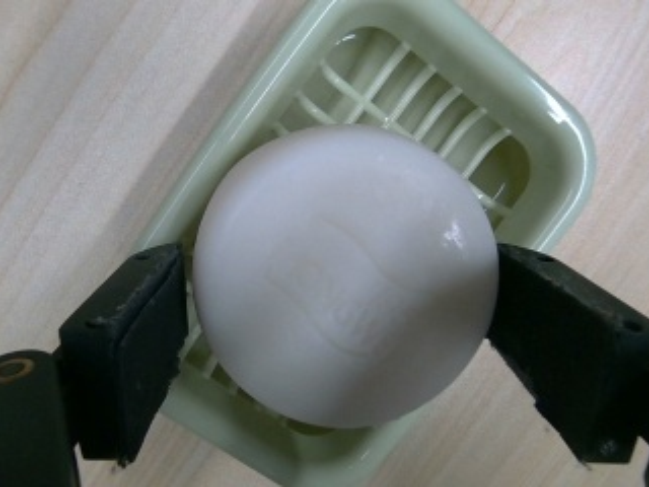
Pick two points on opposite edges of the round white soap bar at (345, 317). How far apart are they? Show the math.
Actual size ~ 5.3 cm
Endpoints: (345, 126), (345, 427)
Apparent size = 427 - 126 = 301 px
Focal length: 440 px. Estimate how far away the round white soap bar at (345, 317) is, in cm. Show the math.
Distance from the camera = focal length * actual size / apparent size = 440 * 5.3 / 301 = 7.7 cm
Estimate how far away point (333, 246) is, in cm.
7.4
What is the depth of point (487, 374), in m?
0.150
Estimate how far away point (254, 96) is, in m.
0.099
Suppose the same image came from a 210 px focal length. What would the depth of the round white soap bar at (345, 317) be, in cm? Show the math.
Distance from the camera = focal length * actual size / apparent size = 210 * 5.3 / 301 = 3.7 cm
